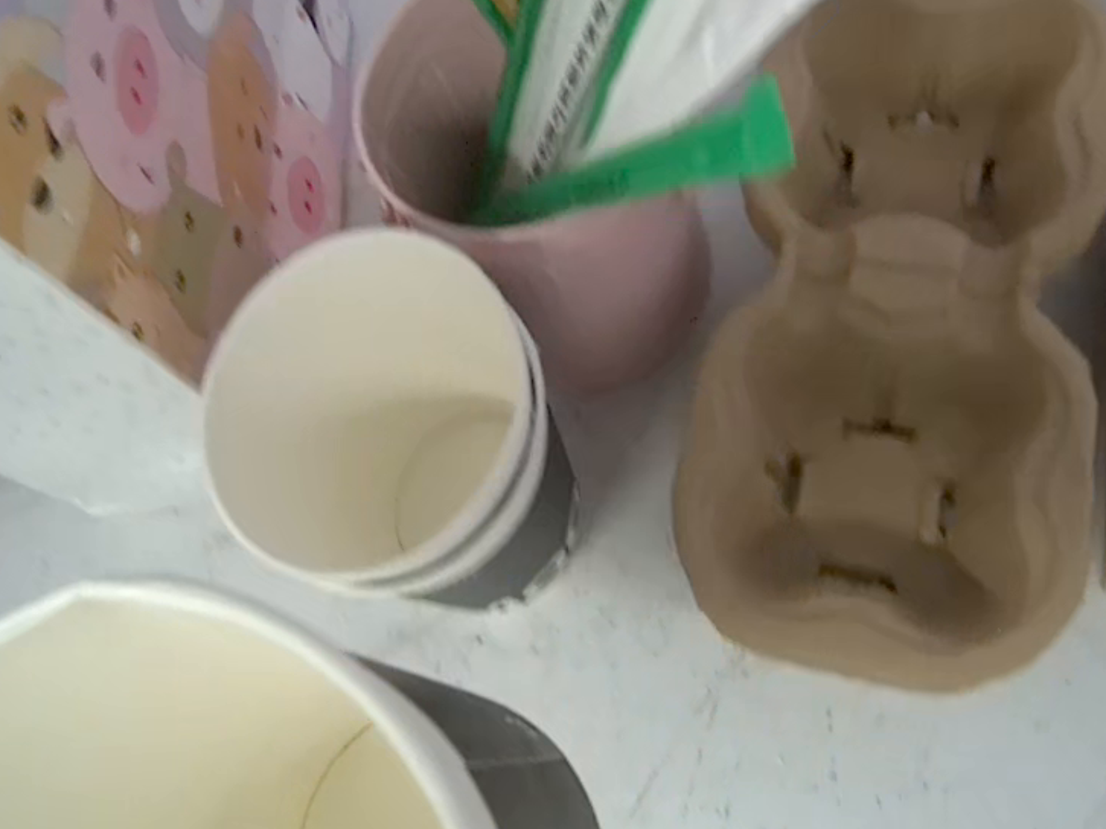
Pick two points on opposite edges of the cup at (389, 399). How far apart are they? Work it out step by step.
Physical span ≈ 8.8 cm
Endpoints: (389, 229), (389, 595)
Apparent span = 595 - 229 = 366 px
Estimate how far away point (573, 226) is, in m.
0.277
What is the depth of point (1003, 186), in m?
0.330
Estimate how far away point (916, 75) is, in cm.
34.4
